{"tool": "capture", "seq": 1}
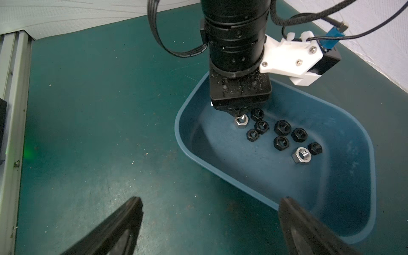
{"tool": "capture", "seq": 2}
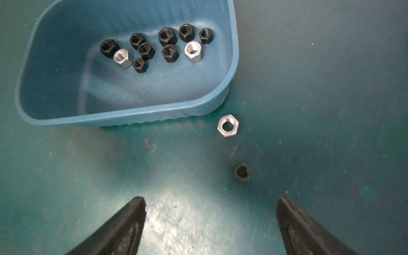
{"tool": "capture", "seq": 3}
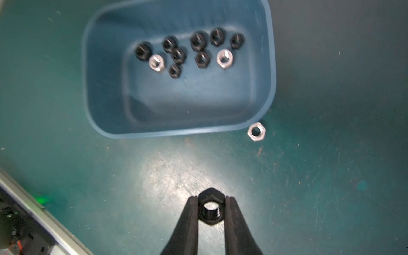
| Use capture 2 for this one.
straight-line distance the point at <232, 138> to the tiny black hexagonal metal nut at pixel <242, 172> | 4.0 centimetres |
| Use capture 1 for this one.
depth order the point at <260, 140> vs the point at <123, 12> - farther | The point at <123, 12> |
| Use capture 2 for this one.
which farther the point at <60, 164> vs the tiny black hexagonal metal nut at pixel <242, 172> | The point at <60, 164> |
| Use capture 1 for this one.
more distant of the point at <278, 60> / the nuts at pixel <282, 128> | The nuts at pixel <282, 128> |
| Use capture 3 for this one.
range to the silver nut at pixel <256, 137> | 21.0 centimetres |
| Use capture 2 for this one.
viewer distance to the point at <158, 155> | 18.9 centimetres |
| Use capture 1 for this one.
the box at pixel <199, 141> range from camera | 24.6 centimetres |
